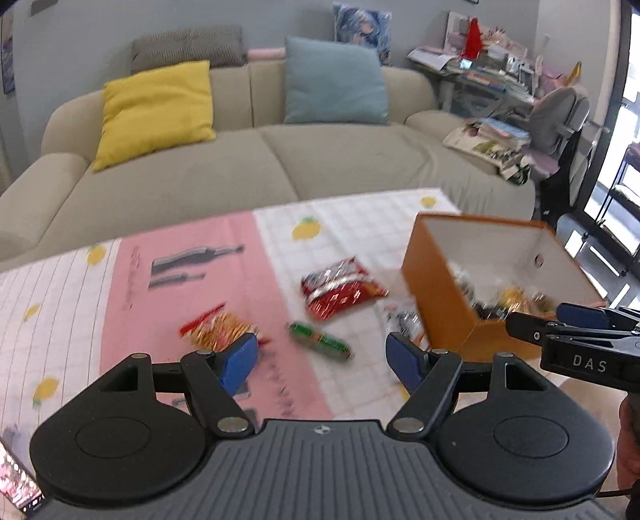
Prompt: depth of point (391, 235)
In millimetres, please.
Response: The camera is 562 millimetres from point (391, 235).

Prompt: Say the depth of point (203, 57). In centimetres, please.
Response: 90.3 centimetres, roughly.

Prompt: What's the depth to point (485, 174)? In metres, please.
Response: It's roughly 0.918 metres from the lens.

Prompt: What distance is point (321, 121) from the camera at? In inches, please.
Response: Approximately 41.7 inches.

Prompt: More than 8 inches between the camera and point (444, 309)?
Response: Yep

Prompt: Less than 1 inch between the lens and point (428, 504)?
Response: Nope

